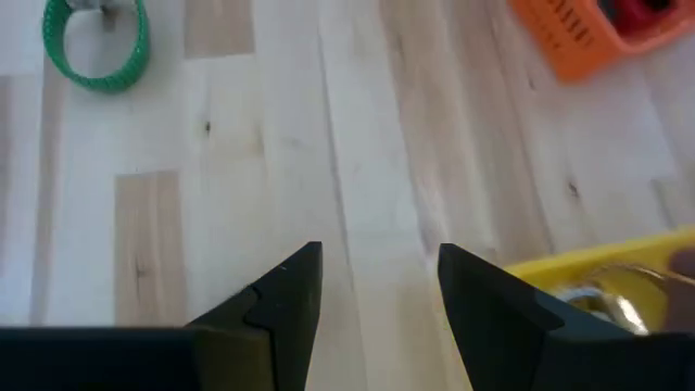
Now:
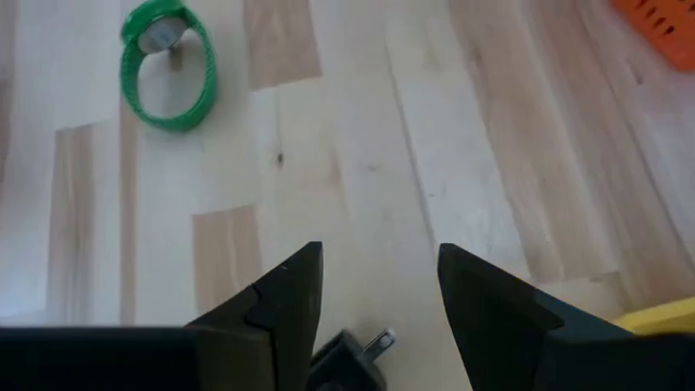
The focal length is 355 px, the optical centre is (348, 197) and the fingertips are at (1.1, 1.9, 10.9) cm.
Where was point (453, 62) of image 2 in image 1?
[377, 52]
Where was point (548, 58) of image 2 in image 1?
[460, 57]
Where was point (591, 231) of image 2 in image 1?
[476, 211]
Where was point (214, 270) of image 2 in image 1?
[135, 229]
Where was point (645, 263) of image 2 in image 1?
[515, 240]
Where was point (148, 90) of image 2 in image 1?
[75, 48]
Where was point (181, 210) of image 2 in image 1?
[105, 169]
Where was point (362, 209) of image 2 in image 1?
[282, 180]
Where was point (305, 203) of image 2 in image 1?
[229, 171]
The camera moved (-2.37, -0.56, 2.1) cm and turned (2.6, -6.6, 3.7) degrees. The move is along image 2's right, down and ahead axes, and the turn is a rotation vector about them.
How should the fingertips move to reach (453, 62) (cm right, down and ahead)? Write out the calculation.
Match in image 1: (377, 52)
Lens distortion: small
Corrected for the turn = (377, 52) rotated by (-2.6, 6.6, -3.7) degrees = (409, 66)
Shift in x = 409 - 453 = -44 px
Pixels from centre = 409 - 348 = 61 px
Depth = (focal length · move right - pixels from centre · move ahead) / shift = (355 · (-2.37) - 61 · 2.1) / (-44) = (-841.35 - 128.1) / (-44) = -969.45 / (-44) = 22.0 cm
Right of the camera = (x - centre x) · depth / focal length = (453 - 348) · 22.0 / 355 = 6.5 cm
Down from the camera = (y - centre y) · depth / focal length = (62 - 197) · 22.0 / 355 = -8.4 cm
From the fingertips = (right, down, depth) - fingertips = (6.5, -8.4, 22.0) - (1.1, 1.9, 10.9) = (5.4, -10.3, 11.1) cm
Is that point where the fingertips would close? no
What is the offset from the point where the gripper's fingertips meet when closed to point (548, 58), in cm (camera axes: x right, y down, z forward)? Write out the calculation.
Match in image 1: (460, 57)
Lens distortion: small
Corrected for the turn = (460, 57) rotated by (-2.6, 6.6, -3.7) degrees = (495, 61)
Shift in x = 495 - 548 = -53 px
Pixels from centre = 495 - 348 = 147 px
Depth = (focal length · move right - pixels from centre · move ahead) / shift = (355 · (-2.37) - 147 · 2.1) / (-53) = (-841.35 - 308.7) / (-53) = -1150.05 / (-53) = 21.7 cm
Right of the camera ≈ 12.4 cm
Down from the camera ≈ -8.6 cm
From the fingertips = (right, down, depth) - fingertips = (12.4, -8.6, 21.7) - (1.1, 1.9, 10.9) = (11.3, -10.5, 10.8) cm
Is that point where the fingertips would close? no
